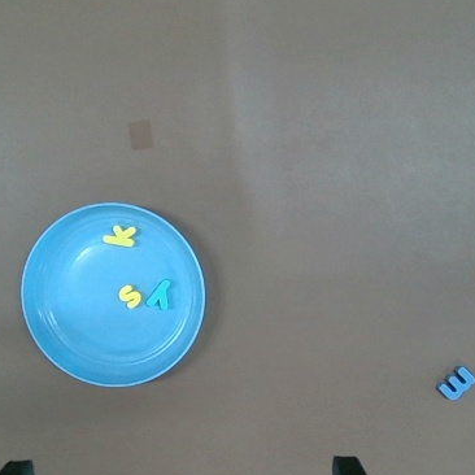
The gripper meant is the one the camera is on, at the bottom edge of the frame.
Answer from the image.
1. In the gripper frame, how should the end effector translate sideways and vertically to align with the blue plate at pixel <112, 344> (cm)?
Left 10.9 cm; down 4.7 cm
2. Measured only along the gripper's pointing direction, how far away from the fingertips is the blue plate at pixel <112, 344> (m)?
0.395 m
